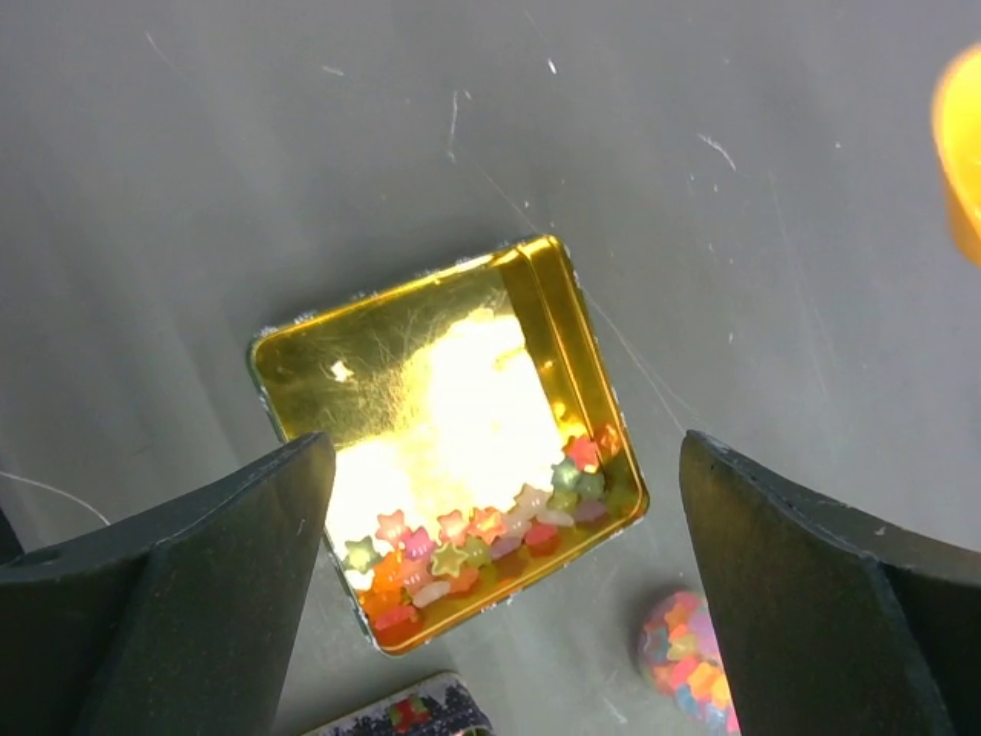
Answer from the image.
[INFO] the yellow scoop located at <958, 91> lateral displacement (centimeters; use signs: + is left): -17
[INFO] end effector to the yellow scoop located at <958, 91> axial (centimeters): 14
